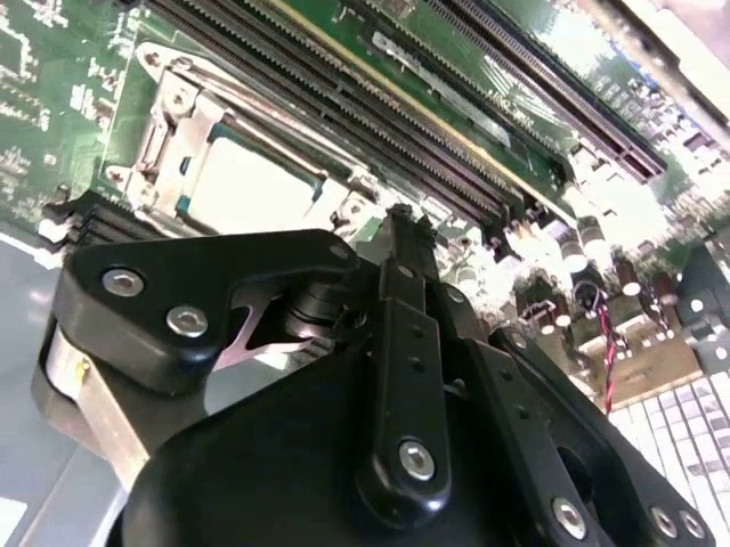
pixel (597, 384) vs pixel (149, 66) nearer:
pixel (149, 66)
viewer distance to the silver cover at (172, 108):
5.8 in
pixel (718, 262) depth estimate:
6.1 in
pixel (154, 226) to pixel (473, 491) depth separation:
4.6 in
